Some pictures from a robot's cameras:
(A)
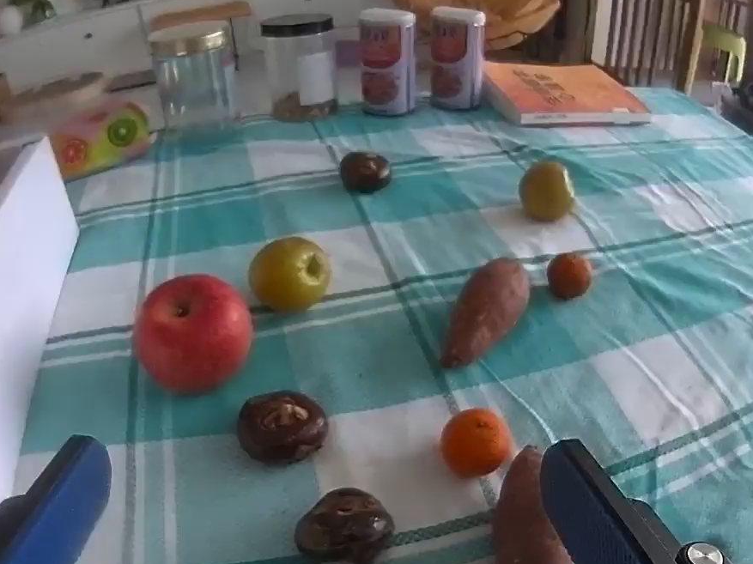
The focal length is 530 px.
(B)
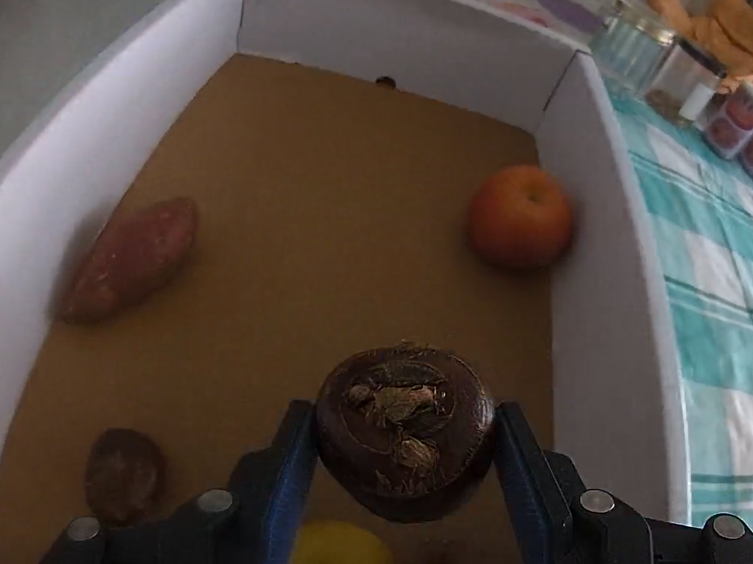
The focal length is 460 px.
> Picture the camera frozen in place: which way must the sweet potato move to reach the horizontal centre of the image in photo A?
left
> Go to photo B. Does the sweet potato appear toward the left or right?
left
